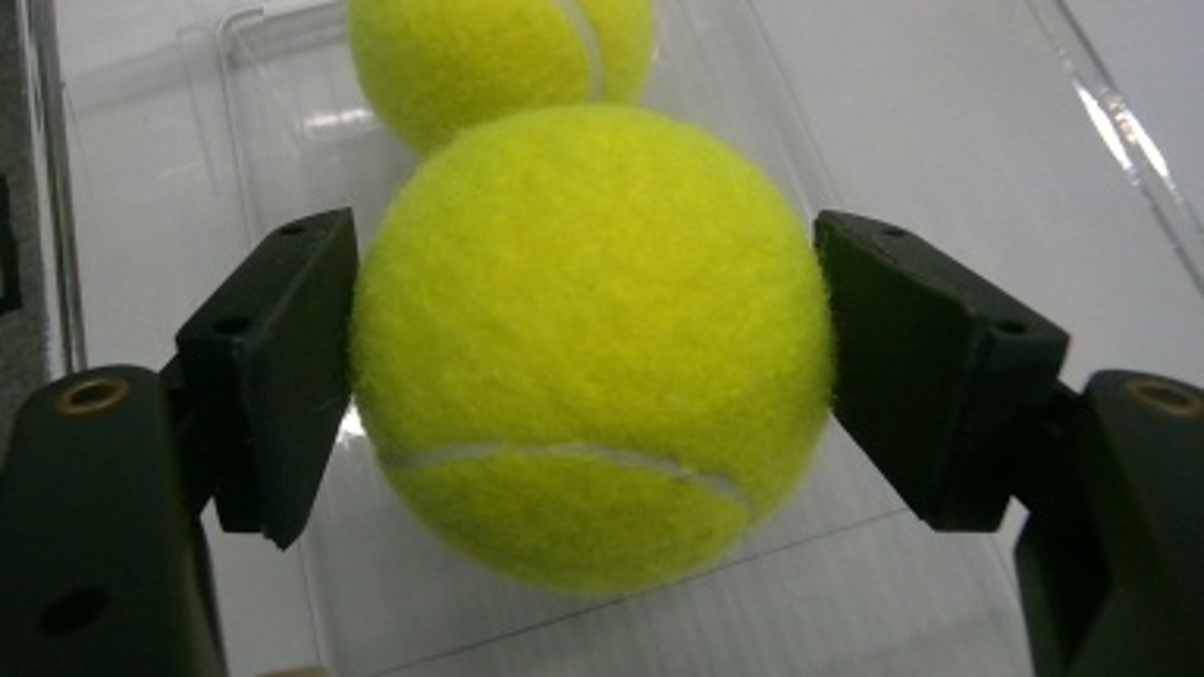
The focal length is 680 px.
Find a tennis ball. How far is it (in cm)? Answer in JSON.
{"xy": [500, 26], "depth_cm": 11.3}
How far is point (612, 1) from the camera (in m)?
0.119
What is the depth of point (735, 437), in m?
0.076
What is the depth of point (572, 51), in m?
0.116
